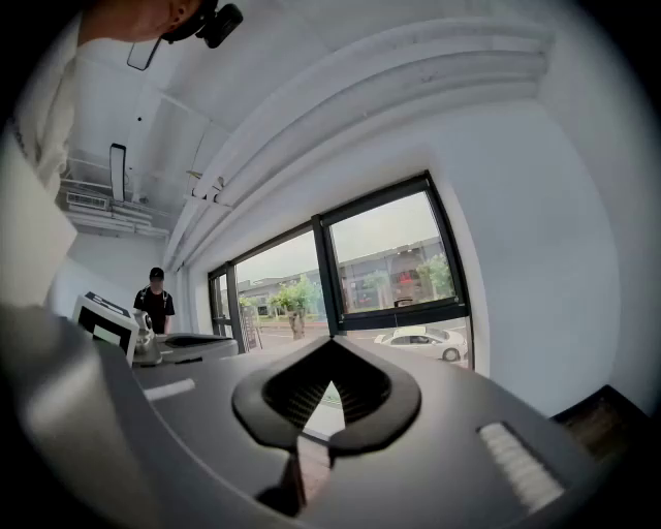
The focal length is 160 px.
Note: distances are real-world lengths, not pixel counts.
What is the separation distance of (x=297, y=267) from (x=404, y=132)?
4.119ft

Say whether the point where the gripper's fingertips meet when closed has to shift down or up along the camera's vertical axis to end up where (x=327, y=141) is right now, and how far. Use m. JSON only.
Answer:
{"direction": "up", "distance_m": 0.717}

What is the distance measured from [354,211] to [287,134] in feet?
2.16

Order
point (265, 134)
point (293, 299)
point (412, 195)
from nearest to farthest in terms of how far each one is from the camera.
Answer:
point (265, 134) < point (412, 195) < point (293, 299)

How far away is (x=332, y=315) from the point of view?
1.08 metres

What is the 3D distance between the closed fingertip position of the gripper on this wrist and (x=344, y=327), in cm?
106.8

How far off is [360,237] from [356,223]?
0.360 ft

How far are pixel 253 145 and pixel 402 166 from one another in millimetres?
869

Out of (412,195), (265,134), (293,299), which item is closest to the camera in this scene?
(265,134)

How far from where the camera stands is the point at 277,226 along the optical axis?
1320mm

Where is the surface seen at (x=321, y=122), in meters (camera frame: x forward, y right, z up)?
(0.668, -0.054, 0.719)

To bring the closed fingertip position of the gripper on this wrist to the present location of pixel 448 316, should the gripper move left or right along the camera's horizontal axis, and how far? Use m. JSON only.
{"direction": "right", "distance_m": 0.675}

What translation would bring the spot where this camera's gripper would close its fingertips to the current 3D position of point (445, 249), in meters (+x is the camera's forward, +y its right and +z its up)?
(0.676, 0.664, 0.104)

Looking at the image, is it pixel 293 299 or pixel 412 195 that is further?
pixel 293 299

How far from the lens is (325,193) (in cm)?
97.2

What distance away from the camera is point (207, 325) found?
7.102 ft

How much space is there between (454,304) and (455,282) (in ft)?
0.41

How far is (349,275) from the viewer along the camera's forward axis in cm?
114.2

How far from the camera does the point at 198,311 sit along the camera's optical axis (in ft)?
6.93

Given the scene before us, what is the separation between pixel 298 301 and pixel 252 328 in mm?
915

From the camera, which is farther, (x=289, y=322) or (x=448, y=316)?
(x=289, y=322)

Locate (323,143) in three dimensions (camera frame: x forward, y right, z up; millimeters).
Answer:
(769, -46, 657)

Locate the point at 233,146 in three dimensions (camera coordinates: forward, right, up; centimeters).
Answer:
(66.8, -54.3, 62.3)

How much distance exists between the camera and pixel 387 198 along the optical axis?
0.98 m

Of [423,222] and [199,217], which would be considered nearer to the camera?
[423,222]

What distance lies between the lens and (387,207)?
1.03 meters

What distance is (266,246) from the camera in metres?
1.60
